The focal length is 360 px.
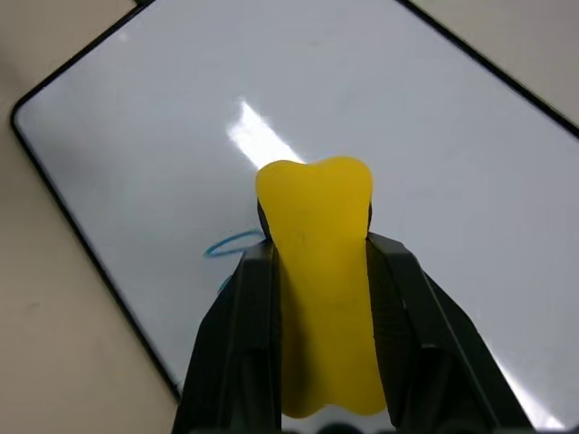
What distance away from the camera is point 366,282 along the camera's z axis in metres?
0.09

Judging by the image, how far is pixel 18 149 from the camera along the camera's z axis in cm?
18.9

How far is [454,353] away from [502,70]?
171 mm

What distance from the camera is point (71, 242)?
0.565 feet

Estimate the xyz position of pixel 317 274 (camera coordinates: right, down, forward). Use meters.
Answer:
(0.008, 0.015, 0.091)

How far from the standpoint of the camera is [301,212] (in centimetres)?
9.7

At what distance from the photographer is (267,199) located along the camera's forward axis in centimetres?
10.1

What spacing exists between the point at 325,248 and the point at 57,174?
16.4 centimetres

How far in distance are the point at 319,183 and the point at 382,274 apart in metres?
0.03

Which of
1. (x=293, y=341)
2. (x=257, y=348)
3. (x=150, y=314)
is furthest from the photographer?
(x=150, y=314)

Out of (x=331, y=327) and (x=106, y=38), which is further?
(x=106, y=38)

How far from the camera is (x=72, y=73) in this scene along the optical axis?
0.20 metres

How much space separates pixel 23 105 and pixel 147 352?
155 mm

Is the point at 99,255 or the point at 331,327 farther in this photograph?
the point at 99,255

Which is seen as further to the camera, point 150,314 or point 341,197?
point 150,314

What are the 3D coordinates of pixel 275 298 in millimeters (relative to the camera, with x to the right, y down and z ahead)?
(-2, 17, 74)

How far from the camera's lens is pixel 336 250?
92 mm

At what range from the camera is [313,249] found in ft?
0.30

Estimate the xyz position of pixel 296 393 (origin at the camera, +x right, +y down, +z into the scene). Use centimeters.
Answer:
(0.3, 4.3, 8.7)

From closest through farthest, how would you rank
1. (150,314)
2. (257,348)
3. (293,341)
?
(257,348)
(293,341)
(150,314)

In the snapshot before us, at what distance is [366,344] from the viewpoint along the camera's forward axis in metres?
0.09

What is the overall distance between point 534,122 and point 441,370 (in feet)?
0.52

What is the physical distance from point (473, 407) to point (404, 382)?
0.043ft
